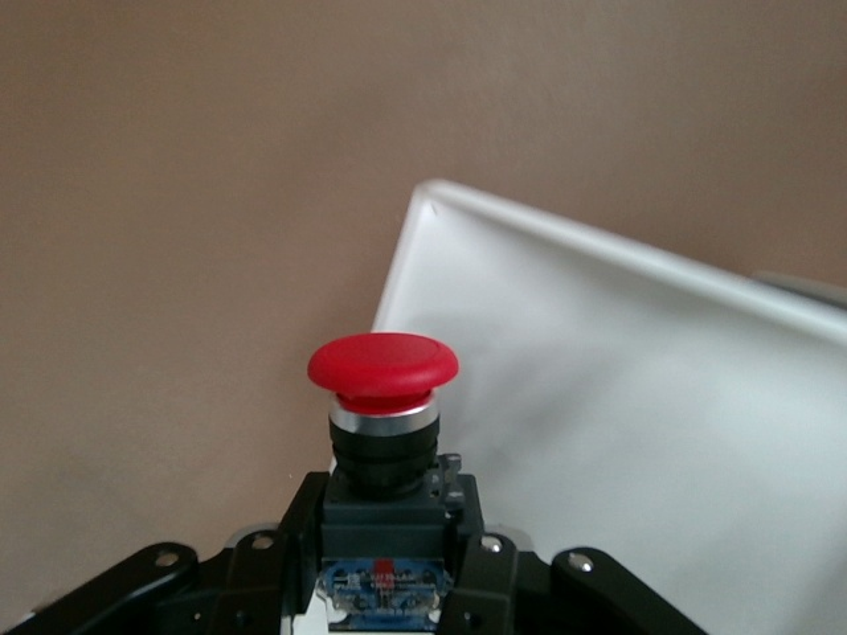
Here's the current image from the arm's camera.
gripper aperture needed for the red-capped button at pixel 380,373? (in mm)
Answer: I'd put it at 37mm.
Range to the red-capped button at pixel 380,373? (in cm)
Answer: About 12.5cm.
